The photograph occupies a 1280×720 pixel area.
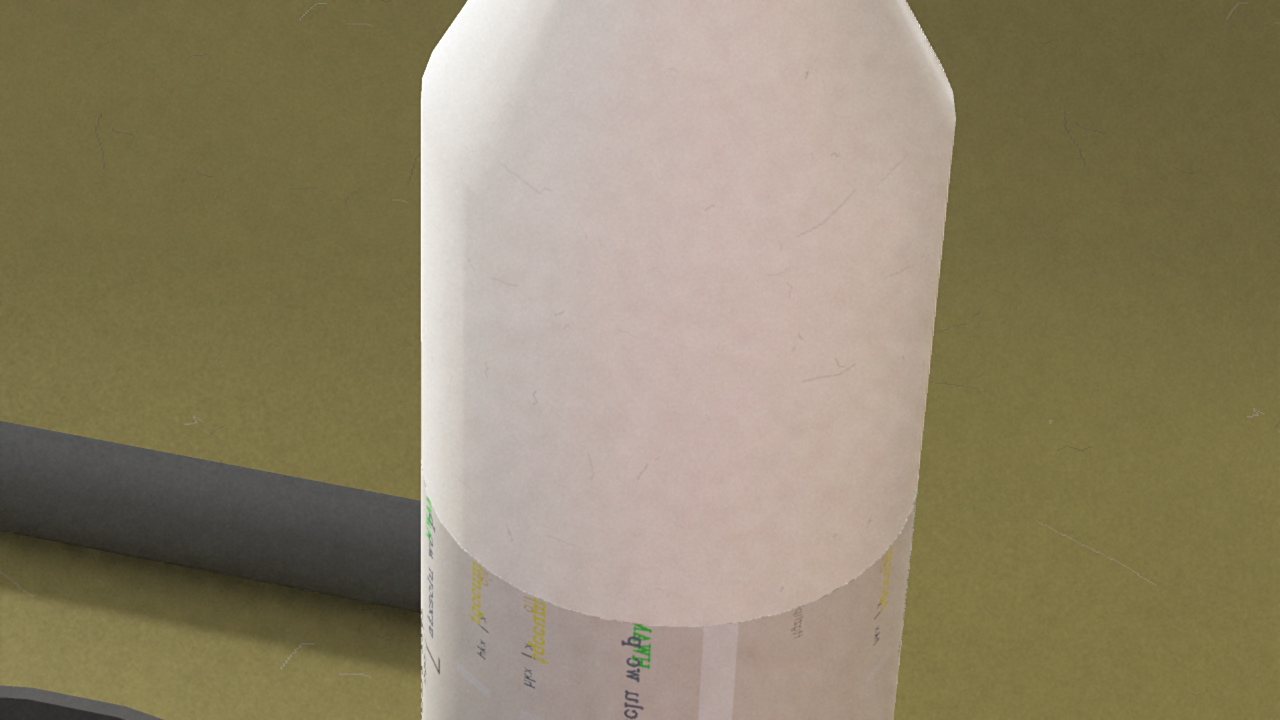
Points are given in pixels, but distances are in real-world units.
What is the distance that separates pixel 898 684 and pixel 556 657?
0.22 metres

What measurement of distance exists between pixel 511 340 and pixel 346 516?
25.1 cm

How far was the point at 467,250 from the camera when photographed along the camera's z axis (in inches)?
24.46

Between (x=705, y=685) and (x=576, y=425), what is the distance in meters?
0.06

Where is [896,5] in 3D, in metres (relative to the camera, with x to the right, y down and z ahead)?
(0.041, -0.057, 0.619)

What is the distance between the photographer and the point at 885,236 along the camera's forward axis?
0.61m

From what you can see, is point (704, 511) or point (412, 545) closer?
point (704, 511)

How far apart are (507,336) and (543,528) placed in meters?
0.04

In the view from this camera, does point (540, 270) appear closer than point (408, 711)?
Yes

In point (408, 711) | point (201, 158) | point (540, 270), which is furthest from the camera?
point (201, 158)

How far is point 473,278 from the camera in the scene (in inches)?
24.54

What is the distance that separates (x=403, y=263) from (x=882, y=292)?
0.37m

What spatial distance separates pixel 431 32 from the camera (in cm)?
106.2

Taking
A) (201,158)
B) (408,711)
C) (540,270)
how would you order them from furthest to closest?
(201,158) → (408,711) → (540,270)

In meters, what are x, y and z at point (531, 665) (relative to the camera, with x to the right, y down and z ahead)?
(-0.019, 0.053, 0.664)

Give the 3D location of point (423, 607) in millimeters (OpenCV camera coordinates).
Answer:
(-39, 45, 696)

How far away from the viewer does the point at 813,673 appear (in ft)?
2.19

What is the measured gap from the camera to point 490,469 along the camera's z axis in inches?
25.35

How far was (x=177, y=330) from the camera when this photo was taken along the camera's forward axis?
3.139ft

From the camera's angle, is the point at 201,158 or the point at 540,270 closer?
the point at 540,270

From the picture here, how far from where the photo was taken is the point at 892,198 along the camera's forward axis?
0.61 metres

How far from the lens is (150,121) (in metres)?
1.02

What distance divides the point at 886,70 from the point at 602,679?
0.393ft
